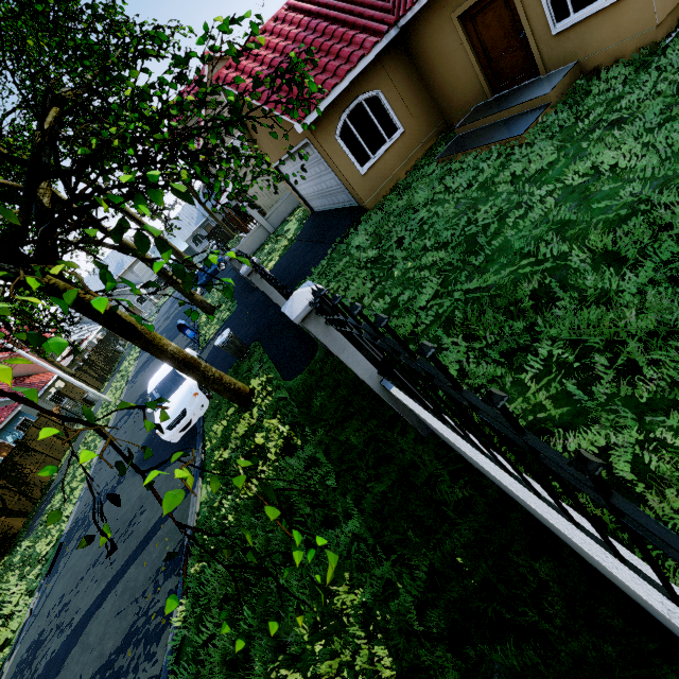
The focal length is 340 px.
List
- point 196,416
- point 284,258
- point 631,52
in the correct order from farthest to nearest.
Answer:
point 284,258 > point 196,416 > point 631,52

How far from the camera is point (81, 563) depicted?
9.39m

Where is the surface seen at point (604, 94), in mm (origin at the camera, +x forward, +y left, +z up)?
(6250, -4873, 4502)

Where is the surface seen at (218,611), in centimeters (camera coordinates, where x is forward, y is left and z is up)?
(492, 176, -394)

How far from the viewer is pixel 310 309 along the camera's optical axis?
10.7ft

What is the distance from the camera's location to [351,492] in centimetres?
470

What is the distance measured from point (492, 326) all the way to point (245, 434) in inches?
217

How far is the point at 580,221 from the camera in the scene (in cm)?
499

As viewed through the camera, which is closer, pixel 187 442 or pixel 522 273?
pixel 522 273

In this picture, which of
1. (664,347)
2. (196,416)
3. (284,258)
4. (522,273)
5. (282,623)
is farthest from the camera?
(284,258)

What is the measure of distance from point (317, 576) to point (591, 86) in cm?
966

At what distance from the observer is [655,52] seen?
632 centimetres

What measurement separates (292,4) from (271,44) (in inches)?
68.5

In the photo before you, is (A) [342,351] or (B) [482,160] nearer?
(A) [342,351]

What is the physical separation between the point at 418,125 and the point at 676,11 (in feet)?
19.9

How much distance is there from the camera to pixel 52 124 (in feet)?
21.2

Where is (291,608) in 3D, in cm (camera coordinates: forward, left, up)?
(407, 58, -322)

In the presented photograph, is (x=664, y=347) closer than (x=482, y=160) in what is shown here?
Yes

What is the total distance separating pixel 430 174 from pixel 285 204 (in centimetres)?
1454

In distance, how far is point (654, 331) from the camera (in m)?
3.52

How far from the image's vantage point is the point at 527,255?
17.8ft

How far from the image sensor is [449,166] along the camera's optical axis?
356 inches

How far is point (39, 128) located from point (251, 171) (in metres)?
3.07
